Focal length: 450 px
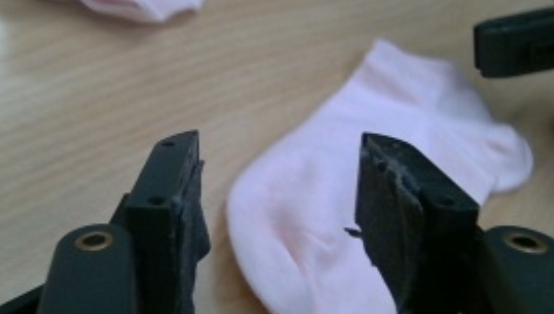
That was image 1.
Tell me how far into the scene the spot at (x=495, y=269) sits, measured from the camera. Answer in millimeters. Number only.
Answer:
67
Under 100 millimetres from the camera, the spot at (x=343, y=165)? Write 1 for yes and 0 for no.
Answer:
0
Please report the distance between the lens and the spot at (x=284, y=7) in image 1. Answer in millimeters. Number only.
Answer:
248
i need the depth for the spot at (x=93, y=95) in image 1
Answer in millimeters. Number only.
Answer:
155
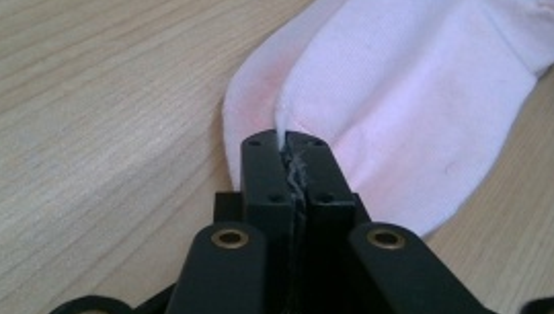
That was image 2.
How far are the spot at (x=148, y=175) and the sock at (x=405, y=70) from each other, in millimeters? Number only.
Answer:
97
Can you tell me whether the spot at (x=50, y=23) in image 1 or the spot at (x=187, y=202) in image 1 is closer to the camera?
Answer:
spot at (x=187, y=202) in image 1
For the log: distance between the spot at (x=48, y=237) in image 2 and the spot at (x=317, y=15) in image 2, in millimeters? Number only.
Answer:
114
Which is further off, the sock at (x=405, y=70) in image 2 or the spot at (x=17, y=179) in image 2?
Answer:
sock at (x=405, y=70) in image 2
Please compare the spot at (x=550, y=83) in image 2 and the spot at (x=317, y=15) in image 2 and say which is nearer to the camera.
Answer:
spot at (x=317, y=15) in image 2
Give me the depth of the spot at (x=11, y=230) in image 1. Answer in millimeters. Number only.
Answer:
114
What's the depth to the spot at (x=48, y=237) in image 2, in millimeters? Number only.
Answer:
97
